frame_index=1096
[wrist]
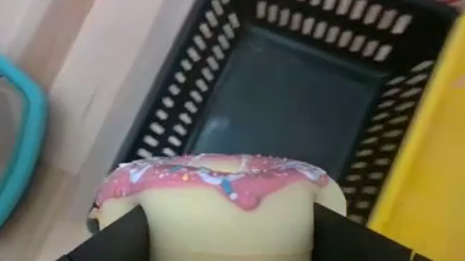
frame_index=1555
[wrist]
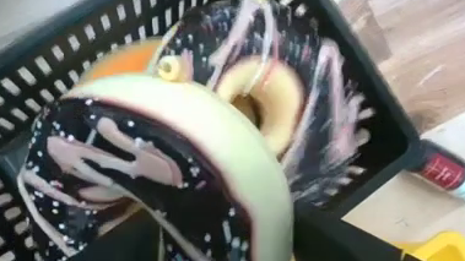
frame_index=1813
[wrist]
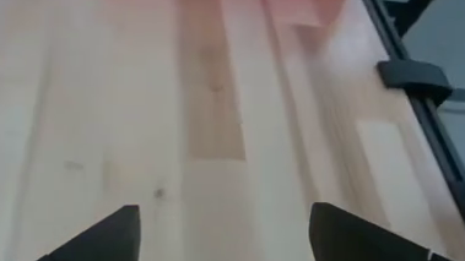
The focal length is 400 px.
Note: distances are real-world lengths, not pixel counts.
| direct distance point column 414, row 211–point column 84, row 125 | 22.6 centimeters |
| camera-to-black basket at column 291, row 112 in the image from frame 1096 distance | 23.5 centimeters |
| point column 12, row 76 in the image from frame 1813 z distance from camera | 26.1 centimeters |
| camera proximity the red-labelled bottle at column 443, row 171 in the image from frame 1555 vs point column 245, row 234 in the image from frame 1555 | Point column 245, row 234 in the image from frame 1555 |
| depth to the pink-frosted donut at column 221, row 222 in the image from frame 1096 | 8.8 centimeters |
